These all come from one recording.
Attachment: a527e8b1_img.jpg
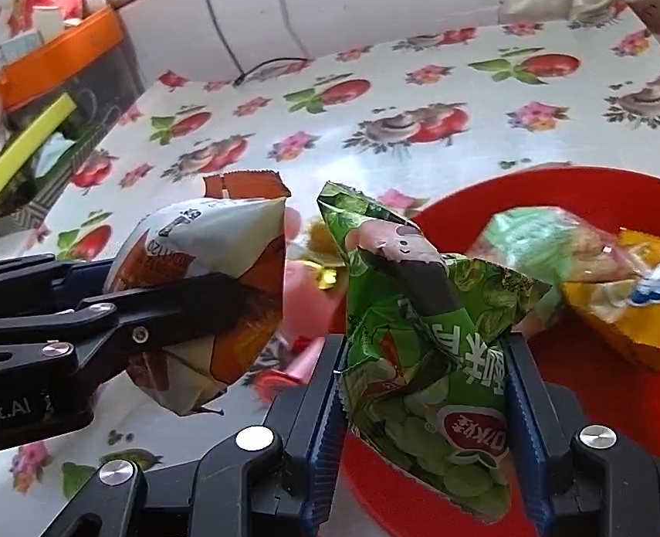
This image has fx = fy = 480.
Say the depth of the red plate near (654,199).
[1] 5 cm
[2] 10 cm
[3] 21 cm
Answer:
3
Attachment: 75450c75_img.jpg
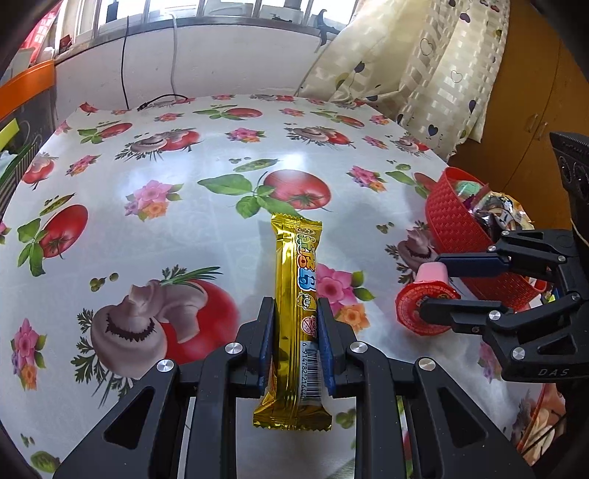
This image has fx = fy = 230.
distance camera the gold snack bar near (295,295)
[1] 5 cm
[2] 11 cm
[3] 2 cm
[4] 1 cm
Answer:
2
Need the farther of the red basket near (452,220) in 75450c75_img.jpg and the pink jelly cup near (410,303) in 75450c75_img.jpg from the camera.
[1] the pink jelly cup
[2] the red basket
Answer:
2
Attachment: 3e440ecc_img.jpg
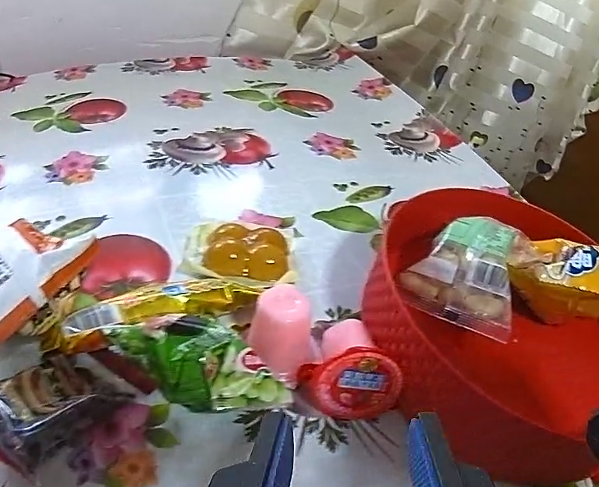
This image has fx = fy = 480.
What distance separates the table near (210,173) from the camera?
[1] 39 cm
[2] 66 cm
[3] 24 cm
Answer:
1
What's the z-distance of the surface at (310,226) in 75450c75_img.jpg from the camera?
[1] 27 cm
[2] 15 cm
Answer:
2
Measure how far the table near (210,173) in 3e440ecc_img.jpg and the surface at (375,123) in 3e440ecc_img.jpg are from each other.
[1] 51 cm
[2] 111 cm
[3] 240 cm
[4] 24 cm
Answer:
4
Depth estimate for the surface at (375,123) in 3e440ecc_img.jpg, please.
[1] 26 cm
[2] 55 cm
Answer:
2
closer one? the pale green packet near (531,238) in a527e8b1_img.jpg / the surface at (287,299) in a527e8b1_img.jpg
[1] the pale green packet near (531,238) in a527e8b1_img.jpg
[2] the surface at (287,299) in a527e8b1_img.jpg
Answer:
1
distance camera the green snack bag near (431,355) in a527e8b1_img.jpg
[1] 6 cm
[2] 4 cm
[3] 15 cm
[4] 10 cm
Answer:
4
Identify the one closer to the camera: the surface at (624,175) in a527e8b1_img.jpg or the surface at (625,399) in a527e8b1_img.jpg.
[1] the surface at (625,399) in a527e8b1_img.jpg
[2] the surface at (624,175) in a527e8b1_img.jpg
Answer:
1
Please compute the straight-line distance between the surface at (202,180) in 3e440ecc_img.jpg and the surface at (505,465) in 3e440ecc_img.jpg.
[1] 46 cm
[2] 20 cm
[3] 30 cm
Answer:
3
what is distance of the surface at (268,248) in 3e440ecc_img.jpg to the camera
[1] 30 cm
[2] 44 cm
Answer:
1
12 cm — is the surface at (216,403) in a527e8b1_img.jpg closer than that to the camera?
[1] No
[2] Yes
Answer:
1
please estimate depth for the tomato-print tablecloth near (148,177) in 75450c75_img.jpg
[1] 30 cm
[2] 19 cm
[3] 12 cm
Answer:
2
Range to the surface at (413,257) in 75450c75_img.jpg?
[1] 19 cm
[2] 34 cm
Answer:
1
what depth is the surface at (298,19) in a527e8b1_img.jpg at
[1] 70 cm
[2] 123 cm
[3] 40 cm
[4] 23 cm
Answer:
1
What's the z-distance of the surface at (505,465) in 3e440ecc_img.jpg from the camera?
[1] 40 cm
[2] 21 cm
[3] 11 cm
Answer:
2
